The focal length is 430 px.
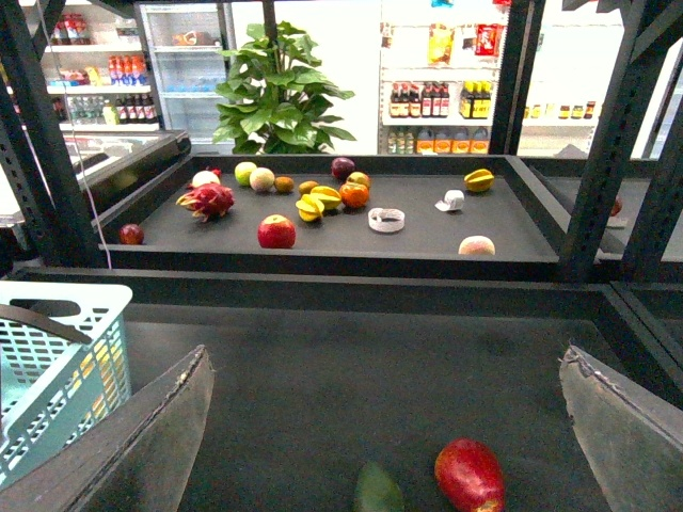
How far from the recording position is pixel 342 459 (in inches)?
22.19

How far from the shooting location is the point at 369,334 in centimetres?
78.3

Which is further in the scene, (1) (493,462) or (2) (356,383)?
(2) (356,383)

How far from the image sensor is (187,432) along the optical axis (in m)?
0.09

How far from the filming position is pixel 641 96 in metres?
0.65

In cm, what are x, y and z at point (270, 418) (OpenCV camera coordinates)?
(-10.5, 23.3, 62.6)

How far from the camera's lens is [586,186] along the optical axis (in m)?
0.75

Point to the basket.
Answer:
(52, 364)

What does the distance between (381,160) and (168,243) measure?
2.589 ft

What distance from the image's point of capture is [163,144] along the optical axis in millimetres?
1509

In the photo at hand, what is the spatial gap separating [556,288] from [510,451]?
0.35 meters

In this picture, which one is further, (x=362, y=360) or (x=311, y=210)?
(x=311, y=210)

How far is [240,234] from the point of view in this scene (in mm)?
1145

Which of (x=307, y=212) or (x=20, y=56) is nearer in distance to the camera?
(x=20, y=56)

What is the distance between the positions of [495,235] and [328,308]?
20.97 inches

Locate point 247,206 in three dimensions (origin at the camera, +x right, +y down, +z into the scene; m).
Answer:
(-0.292, -0.169, 1.312)

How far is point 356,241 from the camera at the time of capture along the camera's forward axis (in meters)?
1.09
